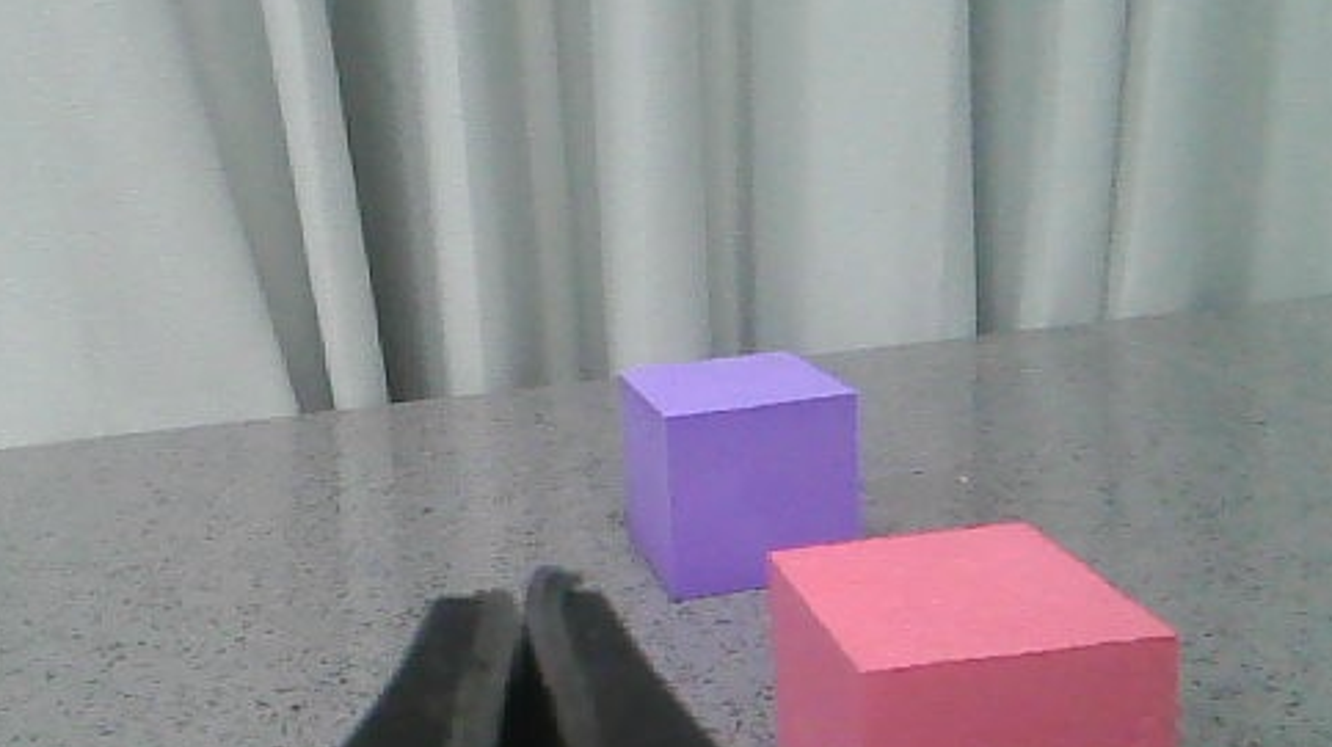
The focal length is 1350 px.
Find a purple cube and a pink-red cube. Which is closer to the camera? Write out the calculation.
Purple cube: at (743, 469), depth ≈ 41.2 cm
Pink-red cube: at (974, 698), depth ≈ 24.7 cm
Depths: 24.7 < 41.2
Answer: pink-red cube
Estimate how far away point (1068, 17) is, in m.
0.67
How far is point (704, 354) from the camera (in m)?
0.70
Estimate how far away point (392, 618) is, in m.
0.43
